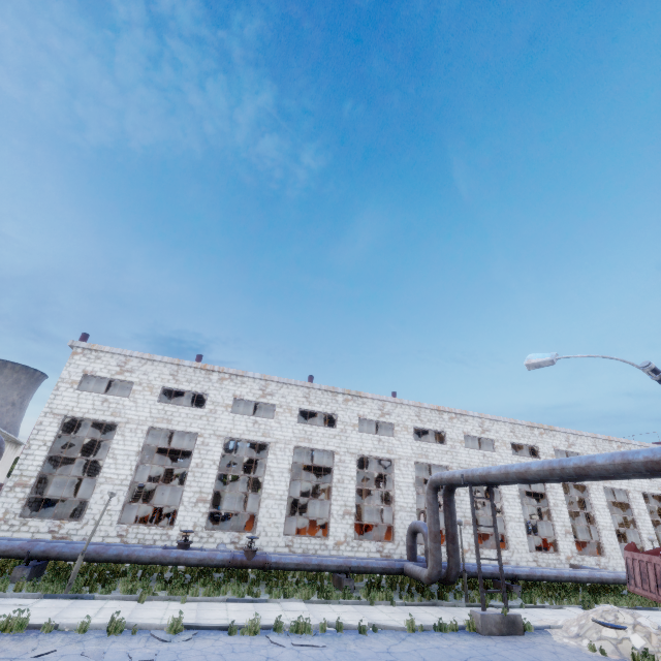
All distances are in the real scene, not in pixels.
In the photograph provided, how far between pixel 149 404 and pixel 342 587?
48.7 feet

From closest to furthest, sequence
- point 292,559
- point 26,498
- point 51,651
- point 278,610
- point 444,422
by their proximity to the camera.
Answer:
point 51,651 → point 278,610 → point 292,559 → point 26,498 → point 444,422

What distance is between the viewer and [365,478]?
130ft

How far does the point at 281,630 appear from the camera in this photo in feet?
32.4

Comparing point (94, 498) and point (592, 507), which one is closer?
point (94, 498)

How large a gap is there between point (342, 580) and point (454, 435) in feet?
46.9

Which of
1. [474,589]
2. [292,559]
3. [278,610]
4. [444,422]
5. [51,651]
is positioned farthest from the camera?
[444,422]

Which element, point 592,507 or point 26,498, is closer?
point 26,498

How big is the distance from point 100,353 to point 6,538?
1019 centimetres

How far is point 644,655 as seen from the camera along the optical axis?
32.7 ft

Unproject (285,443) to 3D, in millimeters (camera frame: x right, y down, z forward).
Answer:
(-2984, 7512, 21953)

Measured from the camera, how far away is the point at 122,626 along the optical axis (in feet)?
29.1

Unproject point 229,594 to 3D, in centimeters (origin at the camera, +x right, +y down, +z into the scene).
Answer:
(-414, 1086, 1360)

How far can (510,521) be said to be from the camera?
960 inches

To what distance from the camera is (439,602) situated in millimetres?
14688

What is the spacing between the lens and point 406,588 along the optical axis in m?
17.7

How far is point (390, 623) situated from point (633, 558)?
10.2 metres

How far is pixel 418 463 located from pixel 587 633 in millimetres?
13043

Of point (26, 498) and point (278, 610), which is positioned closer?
point (278, 610)

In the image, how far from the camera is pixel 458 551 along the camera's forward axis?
600 inches

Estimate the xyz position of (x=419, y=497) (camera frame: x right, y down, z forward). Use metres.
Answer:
(16.55, 30.90, 61.22)

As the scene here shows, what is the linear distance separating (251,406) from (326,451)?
11.3m

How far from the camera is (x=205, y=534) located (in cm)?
1853
